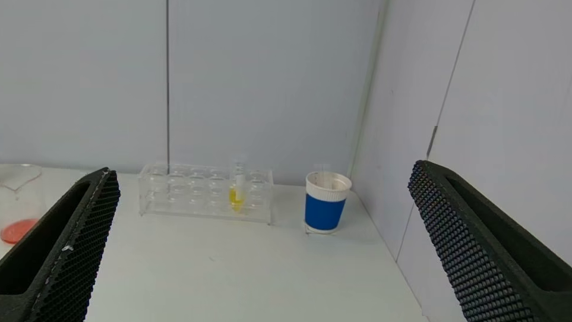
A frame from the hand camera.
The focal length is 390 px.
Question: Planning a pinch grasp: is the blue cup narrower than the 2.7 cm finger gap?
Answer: Nope.

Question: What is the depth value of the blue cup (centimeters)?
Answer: Approximately 67.5 cm.

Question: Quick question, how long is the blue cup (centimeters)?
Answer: Approximately 10.7 cm.

